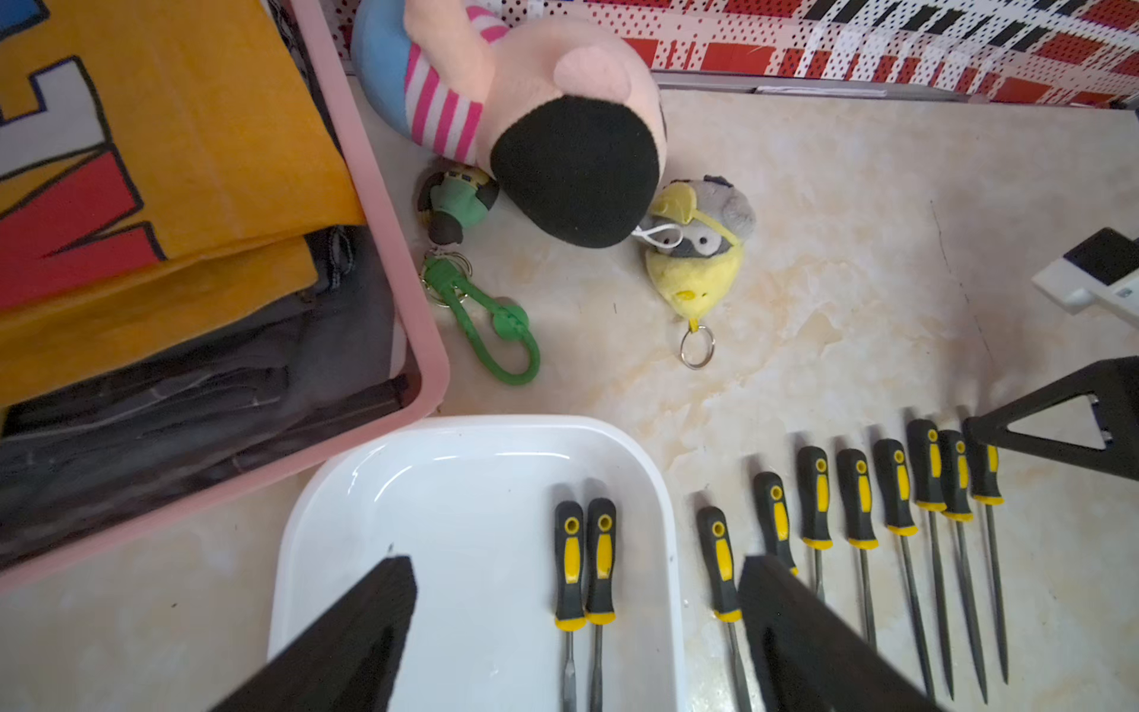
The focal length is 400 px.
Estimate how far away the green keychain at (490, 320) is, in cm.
23.4
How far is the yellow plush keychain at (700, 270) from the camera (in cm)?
24.5
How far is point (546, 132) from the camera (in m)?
0.184
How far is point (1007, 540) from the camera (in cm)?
31.2
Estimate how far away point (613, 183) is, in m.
0.196
